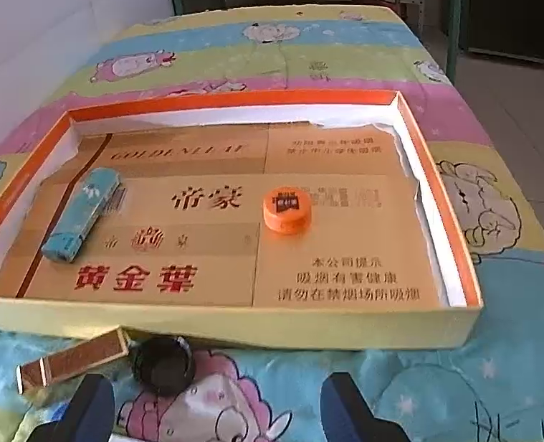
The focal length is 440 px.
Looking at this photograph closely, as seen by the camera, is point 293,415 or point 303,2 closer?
point 293,415

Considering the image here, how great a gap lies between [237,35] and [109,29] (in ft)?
0.914

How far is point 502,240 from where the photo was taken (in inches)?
10.24

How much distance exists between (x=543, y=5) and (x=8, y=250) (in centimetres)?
243.4

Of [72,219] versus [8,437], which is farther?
[72,219]

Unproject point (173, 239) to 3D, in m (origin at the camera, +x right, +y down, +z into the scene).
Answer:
(-0.061, 0.011, 0.268)

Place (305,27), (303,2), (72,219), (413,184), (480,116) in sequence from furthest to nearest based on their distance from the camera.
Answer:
(303,2), (480,116), (305,27), (413,184), (72,219)

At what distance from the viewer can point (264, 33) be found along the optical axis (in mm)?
605

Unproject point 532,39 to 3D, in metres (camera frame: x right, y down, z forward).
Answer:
(1.365, -0.962, 1.860)

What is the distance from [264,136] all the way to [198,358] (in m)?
0.208

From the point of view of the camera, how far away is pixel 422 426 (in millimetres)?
174

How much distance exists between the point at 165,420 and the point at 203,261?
99 millimetres

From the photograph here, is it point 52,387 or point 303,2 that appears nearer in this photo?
point 52,387

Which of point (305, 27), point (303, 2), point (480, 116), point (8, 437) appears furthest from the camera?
point (303, 2)

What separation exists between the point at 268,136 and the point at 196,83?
0.511ft

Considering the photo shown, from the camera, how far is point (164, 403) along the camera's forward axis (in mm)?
189

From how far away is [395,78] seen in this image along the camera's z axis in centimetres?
45.6

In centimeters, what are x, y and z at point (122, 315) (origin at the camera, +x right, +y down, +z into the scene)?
(-7.0, 4.4, 19.5)

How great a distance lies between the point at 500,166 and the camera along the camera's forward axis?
32.5cm

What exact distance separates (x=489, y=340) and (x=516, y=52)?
228.2 centimetres

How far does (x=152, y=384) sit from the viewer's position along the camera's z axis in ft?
0.624

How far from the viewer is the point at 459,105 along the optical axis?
408mm

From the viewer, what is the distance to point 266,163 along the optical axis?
12.70 inches
